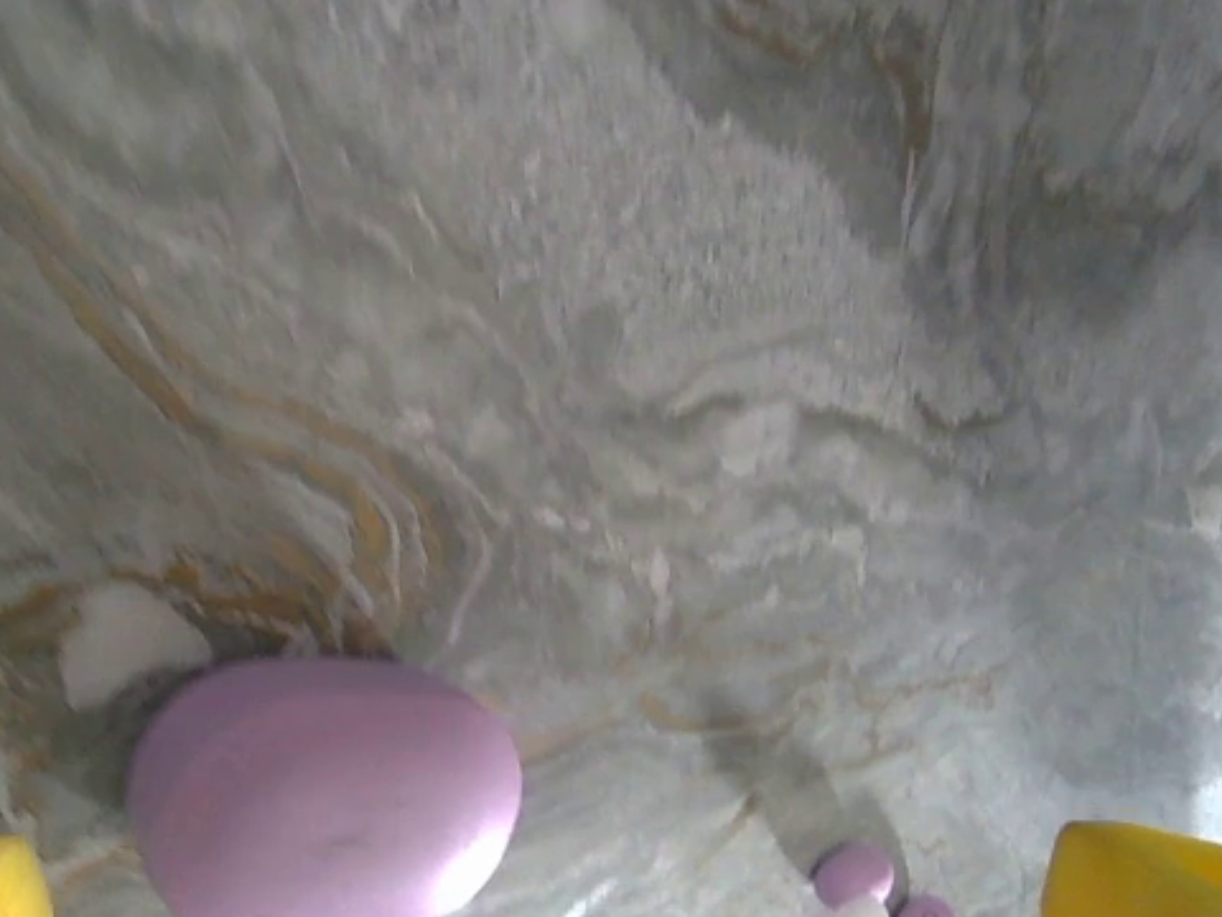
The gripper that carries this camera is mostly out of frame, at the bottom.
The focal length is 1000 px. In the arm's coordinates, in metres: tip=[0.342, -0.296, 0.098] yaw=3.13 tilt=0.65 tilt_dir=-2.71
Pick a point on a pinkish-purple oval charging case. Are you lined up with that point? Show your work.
Pinkish-purple oval charging case: pixel (316, 801)
Spot straight below the gripper: (298, 693)
Offset right in the picture ≈ -0.001 m
Offset up in the picture ≈ -0.014 m
Picture right, in the arm's axes = (cos(yaw), sin(yaw)) = (cos(3.13), sin(3.13)) = (-1.000, 0.012)
Picture up, in the arm's axes = (-sin(yaw), cos(yaw)) = (-0.012, -1.000)
Move = offset right · picture right + offset up · picture up = -0.001 · (-1.000, 0.012) + (-0.014) · (-0.012, -1.000) = (0.001, 0.014) m
Goal = tip + move = (0.342, -0.296) + (0.001, 0.014) = (0.343, -0.282) m
Distance to move = √(0.001² + 0.014²) = 0.014 m
Lined up (within 0.02 m)? 0.014 < 0.02, so yes
